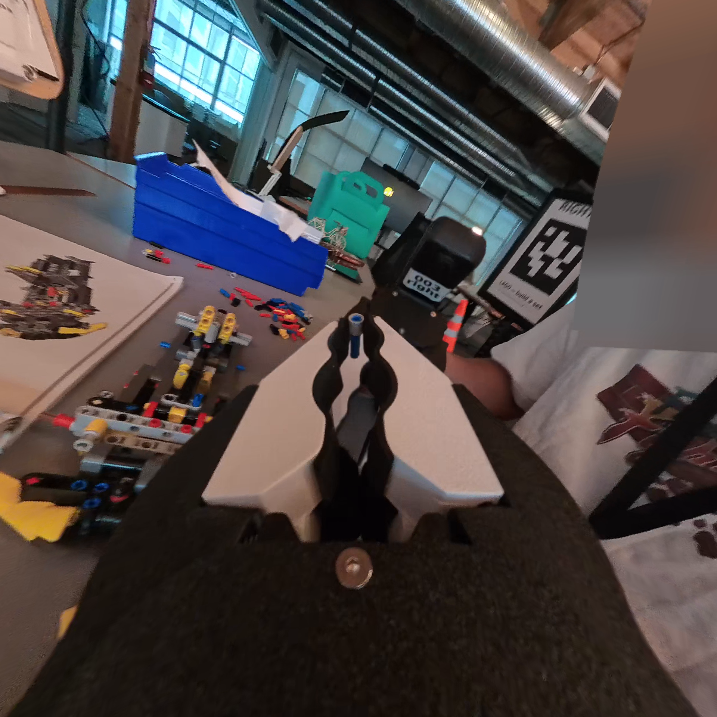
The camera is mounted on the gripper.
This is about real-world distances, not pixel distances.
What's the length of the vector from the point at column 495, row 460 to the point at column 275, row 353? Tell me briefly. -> Around 31cm, point to point.
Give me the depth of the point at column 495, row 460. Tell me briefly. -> Roughly 7cm.
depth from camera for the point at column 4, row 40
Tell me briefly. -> It's roughly 30cm from the lens.
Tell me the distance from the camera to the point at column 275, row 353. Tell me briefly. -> About 36cm from the camera.
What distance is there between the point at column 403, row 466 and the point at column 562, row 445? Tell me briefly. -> It's about 34cm.
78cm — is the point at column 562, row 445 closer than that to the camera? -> yes
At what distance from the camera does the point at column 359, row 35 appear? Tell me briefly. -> Roughly 411cm from the viewpoint.
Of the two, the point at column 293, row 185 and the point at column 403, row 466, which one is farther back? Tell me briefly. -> The point at column 293, row 185 lies farther out.
